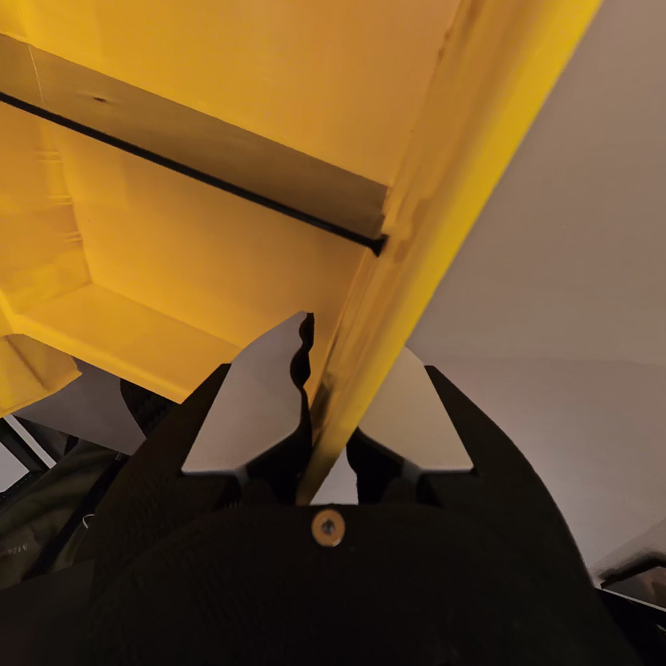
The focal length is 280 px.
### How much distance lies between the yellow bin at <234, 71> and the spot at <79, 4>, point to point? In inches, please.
3

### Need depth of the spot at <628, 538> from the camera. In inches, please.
8

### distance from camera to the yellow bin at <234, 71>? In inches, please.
4

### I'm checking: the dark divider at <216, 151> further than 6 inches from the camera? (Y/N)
N

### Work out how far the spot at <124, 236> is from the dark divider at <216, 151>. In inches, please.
4

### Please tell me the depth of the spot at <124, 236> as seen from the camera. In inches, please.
7

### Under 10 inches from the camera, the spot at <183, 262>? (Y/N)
Y

